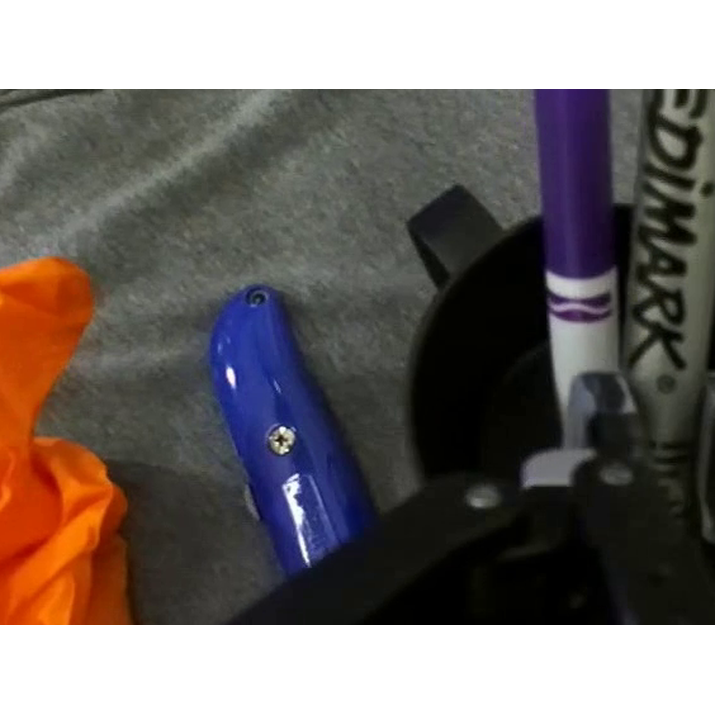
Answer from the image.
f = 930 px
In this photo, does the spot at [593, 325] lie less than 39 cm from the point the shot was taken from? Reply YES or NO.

YES

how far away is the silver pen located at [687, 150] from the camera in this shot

About 14.0 cm from the camera.

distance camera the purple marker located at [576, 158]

The depth is 16.8 cm.

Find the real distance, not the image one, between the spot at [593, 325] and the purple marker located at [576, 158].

approx 3.8 cm

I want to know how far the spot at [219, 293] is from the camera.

About 34.4 cm from the camera.

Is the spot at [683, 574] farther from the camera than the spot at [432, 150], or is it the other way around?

The spot at [432, 150] is farther.

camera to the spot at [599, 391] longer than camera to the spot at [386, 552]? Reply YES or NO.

YES

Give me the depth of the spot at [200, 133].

The spot at [200, 133] sits about 36.5 cm away.

